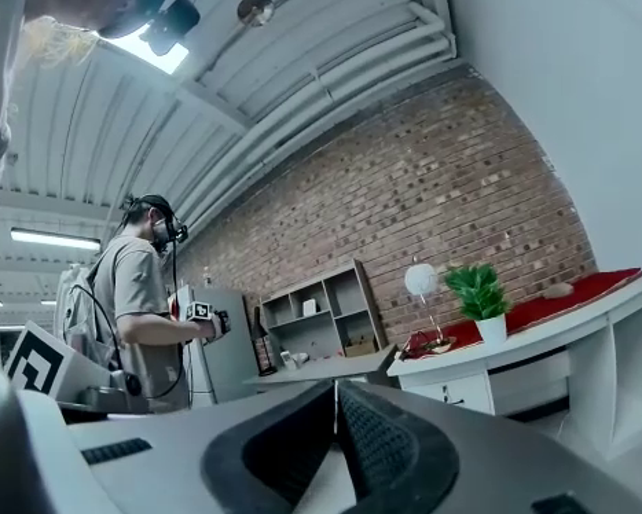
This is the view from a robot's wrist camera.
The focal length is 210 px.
* **range the surface at (x=329, y=212) to the surface at (x=274, y=272):** 0.72 m
* **the surface at (x=356, y=103) depth:** 1.52 m
* **the surface at (x=274, y=272) depth value:** 1.84 m
* **the surface at (x=370, y=155) to the surface at (x=257, y=381) straight line:** 1.80 m
